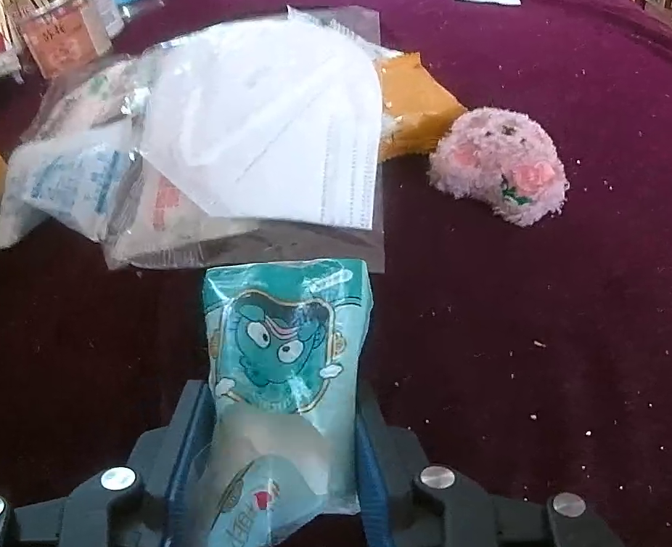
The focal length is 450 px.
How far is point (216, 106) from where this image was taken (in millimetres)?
179

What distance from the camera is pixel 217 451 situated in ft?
0.325

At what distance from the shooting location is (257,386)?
0.349 feet

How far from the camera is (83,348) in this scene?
15.5cm

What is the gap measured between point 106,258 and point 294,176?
0.314ft

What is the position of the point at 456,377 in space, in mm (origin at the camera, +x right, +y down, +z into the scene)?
(40, 33, 138)

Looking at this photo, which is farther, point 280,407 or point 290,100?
point 290,100

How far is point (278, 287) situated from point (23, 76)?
1.611 ft

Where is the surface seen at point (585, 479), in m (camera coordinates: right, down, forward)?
(0.079, 0.062, 0.111)

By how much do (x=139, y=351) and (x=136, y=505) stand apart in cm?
9.3

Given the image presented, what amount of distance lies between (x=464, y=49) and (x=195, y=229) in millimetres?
244

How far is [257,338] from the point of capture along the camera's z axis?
113 millimetres

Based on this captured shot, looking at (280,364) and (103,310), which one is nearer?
(280,364)

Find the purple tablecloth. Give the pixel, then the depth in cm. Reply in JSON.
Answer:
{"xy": [607, 237], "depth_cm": 16.9}

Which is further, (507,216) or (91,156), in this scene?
(91,156)

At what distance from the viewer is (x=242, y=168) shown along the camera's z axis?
16.8 centimetres

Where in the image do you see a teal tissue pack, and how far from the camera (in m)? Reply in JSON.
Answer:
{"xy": [287, 368], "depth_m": 0.109}

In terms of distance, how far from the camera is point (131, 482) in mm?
70

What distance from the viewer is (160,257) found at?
176mm
